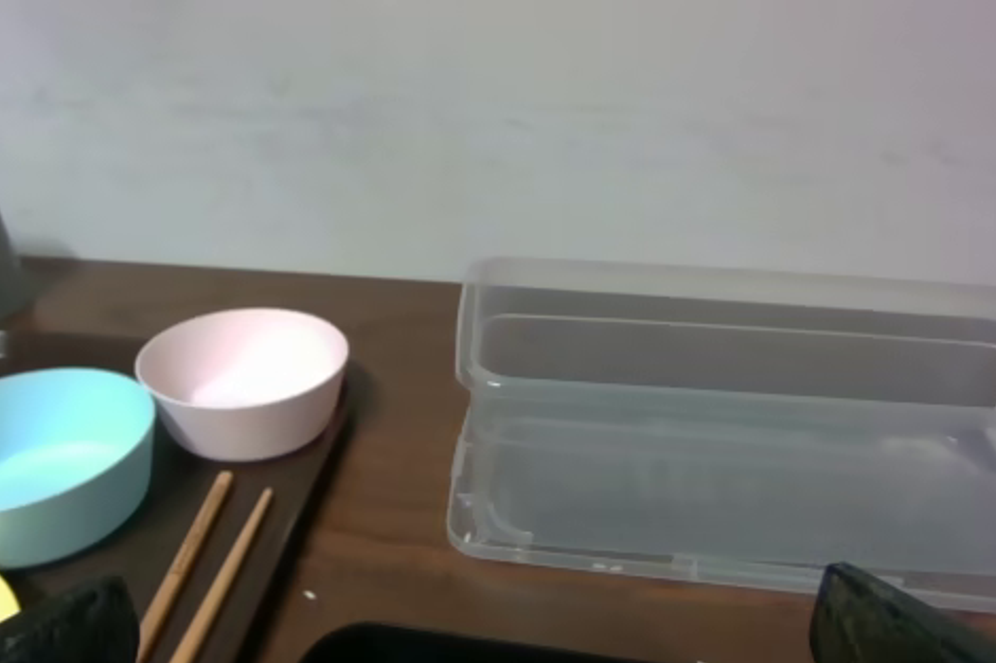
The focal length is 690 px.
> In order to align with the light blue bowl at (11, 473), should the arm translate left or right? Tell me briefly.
Left!
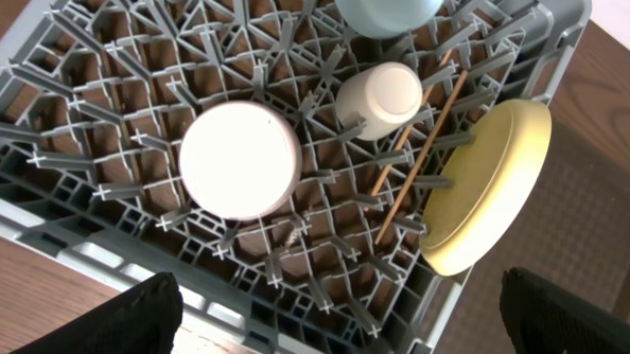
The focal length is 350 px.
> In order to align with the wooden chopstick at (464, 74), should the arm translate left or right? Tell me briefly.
Right!
